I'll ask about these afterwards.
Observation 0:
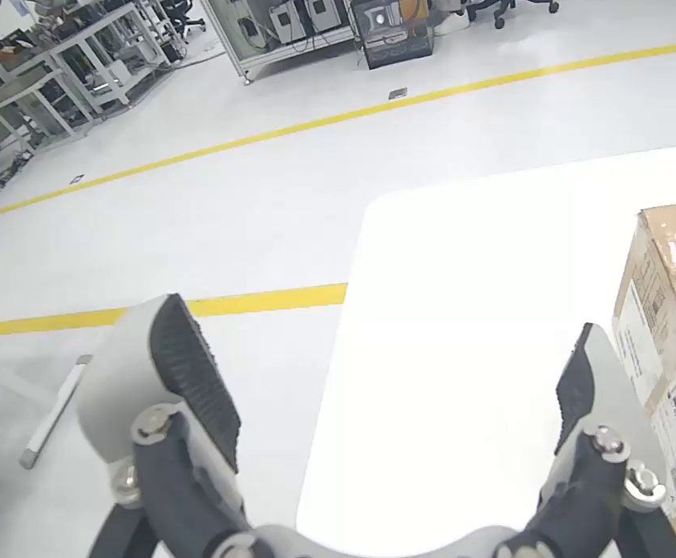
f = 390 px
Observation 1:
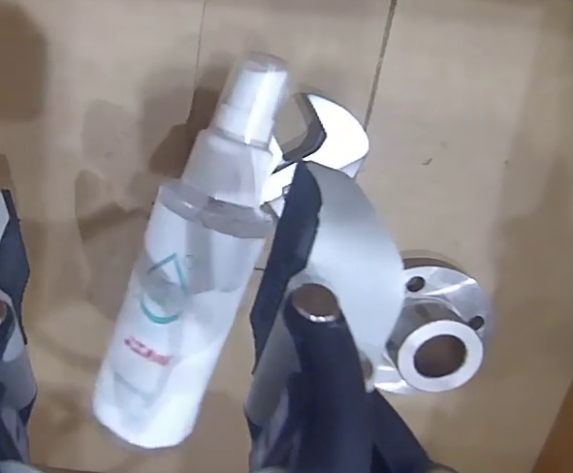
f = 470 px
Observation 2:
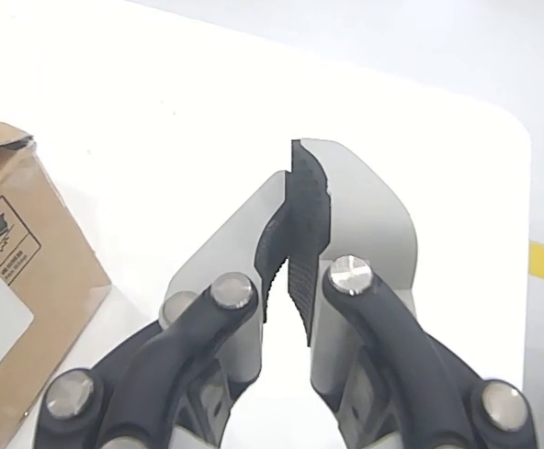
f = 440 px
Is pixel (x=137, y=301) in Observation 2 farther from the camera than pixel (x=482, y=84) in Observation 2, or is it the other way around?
pixel (x=482, y=84) in Observation 2
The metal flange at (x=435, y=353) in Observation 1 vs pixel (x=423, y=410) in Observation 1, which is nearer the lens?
metal flange at (x=435, y=353) in Observation 1
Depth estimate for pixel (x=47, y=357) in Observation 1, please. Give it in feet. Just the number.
0.6
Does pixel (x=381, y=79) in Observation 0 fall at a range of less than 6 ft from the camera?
nope
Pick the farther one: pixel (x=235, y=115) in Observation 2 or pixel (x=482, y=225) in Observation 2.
pixel (x=235, y=115) in Observation 2
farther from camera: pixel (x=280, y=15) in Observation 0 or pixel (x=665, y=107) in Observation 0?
pixel (x=280, y=15) in Observation 0
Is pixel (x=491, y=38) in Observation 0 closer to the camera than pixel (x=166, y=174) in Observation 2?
nope
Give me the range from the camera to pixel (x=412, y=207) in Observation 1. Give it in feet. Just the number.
0.6
